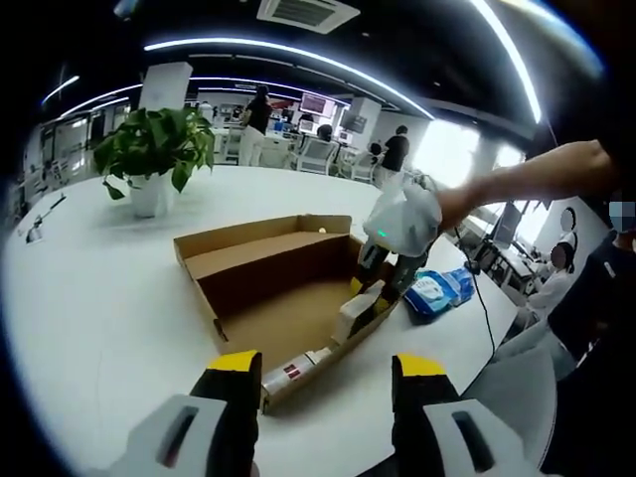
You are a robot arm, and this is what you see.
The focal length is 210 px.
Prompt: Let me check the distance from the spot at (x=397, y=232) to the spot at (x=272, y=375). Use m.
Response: It's about 0.205 meters.

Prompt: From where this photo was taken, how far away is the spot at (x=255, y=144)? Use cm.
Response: The spot at (x=255, y=144) sits about 231.9 centimeters away.

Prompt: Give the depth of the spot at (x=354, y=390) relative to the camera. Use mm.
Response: Maybe 241 millimeters.

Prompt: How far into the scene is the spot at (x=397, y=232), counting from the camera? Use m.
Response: Roughly 0.199 meters from the viewpoint.

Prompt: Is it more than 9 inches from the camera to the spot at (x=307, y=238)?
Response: yes

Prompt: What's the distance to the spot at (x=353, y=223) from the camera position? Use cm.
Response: About 69.0 centimeters from the camera.

